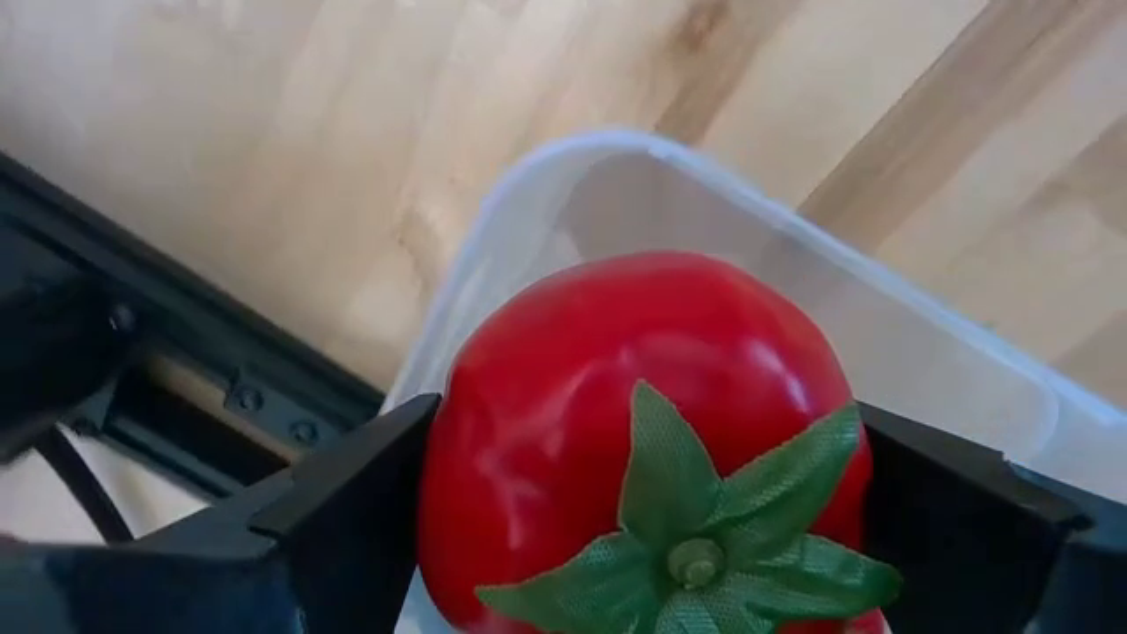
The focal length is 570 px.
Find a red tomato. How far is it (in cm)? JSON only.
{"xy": [662, 317], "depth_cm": 7.7}
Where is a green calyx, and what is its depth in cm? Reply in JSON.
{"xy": [714, 566], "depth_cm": 6.7}
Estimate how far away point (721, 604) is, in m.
0.068
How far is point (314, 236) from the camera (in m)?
0.186
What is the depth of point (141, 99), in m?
0.173
